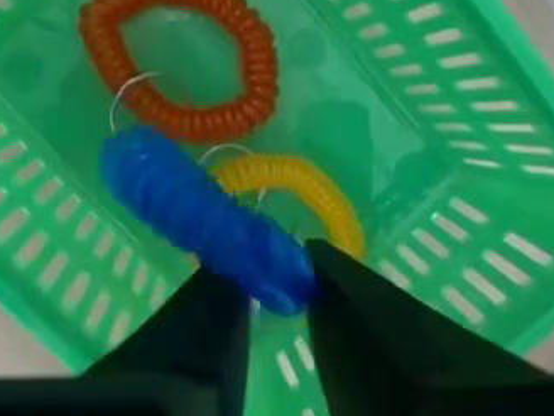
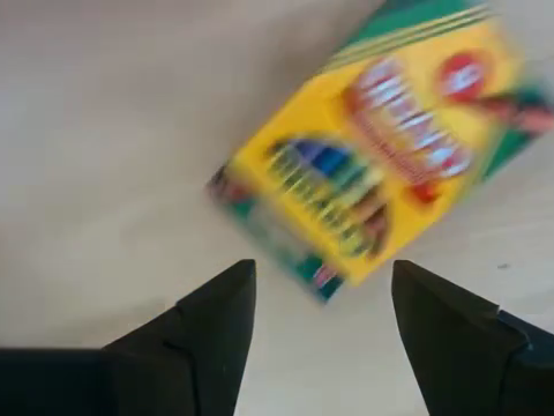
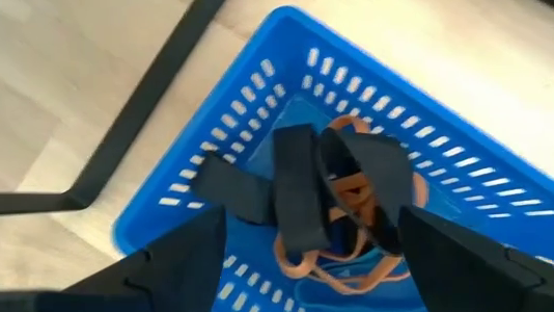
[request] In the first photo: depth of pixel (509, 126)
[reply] That's 0.132m.
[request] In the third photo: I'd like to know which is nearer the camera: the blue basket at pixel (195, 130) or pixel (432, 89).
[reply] The blue basket at pixel (195, 130) is in front.
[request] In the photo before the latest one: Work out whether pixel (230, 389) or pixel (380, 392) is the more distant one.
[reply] The farther one is pixel (380, 392).
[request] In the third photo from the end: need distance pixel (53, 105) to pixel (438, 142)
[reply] I get 0.114m.
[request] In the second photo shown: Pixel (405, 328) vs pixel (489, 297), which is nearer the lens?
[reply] Looks like pixel (405, 328).
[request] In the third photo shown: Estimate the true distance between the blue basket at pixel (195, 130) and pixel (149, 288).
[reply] My estimate is 0.077m.
